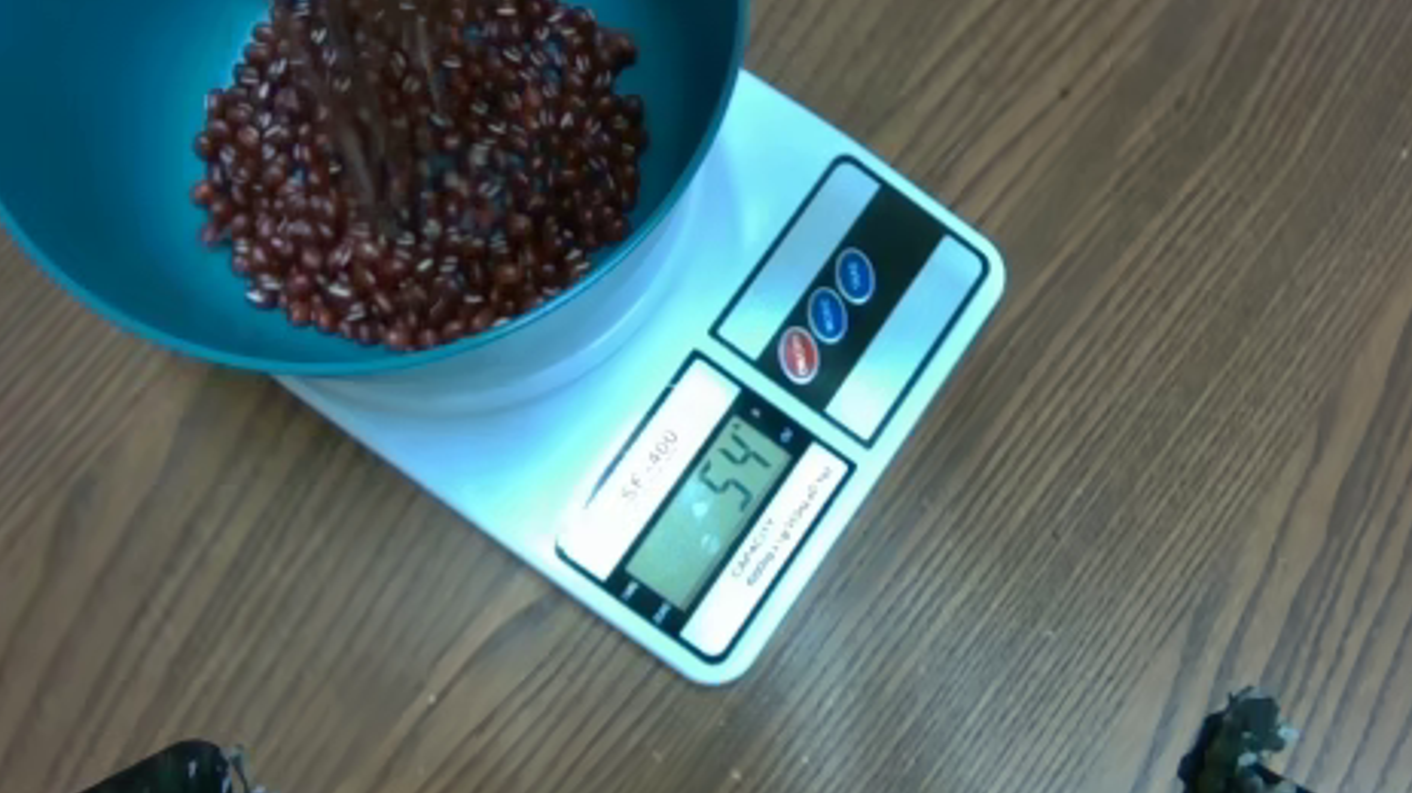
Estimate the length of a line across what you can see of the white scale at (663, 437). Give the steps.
Real size ≈ 15.0 cm
Edge pixels: (503, 542), (814, 115)
Size in pixels = sqrt((814 - 503)^2 + (542 - 115)^2) = 528 px
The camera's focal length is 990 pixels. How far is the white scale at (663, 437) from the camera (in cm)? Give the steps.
Distance = focal length * real size / size in pixels = 990 * 15.0 / 528 = 28.1 cm
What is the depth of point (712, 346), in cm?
27.5
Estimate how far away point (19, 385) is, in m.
0.291
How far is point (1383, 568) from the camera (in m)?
0.290
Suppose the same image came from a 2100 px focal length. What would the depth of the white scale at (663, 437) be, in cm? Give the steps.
Distance = focal length * real size / size in pixels = 2100 * 15.0 / 528 = 59.7 cm
